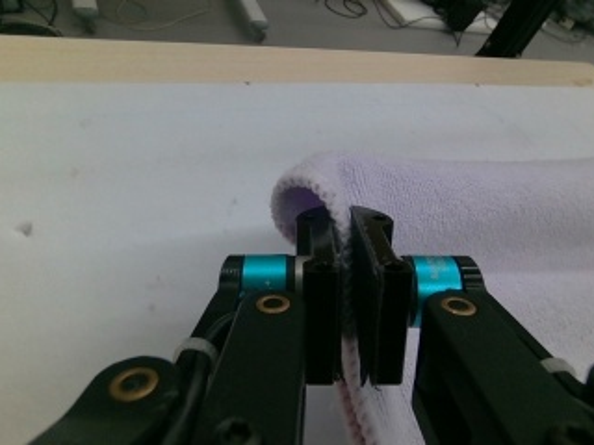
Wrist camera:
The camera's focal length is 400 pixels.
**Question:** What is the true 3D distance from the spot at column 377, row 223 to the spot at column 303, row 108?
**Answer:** Somewhere around 6.7 in.

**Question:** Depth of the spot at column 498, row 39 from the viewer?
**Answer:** Estimated at 45.8 in.

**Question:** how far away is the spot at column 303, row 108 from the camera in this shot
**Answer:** Depth: 9.8 in.

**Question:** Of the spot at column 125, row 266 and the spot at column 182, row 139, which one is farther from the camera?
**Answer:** The farther one is the spot at column 182, row 139.

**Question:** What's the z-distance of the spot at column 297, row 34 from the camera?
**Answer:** Looks like 64.1 in.

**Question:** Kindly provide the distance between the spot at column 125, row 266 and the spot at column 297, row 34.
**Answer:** I get 65.6 in.

